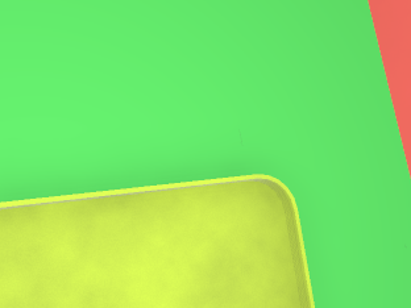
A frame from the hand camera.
**So how far away from us is the point at (174, 75) in this picture?**
11.4 in.

**Find the distance between the point at (295, 10) and the camera.**
13.6 in.

**distance camera the point at (112, 264)**
9.6 in.

**What depth does the camera see the point at (54, 261) at?**
9.2 in.

**Tell me how far into the scene the point at (58, 168) sits, measured from the camera.**
9.8 in.

**Does the camera see the point at (405, 88) from a shorter distance than the point at (43, 15)?**
Nope.

**Measure how far the point at (43, 15) and the point at (54, 261) are from each other.**
6.2 in.

**The point at (112, 264) from the point at (58, 168), distance?**
2.7 in.

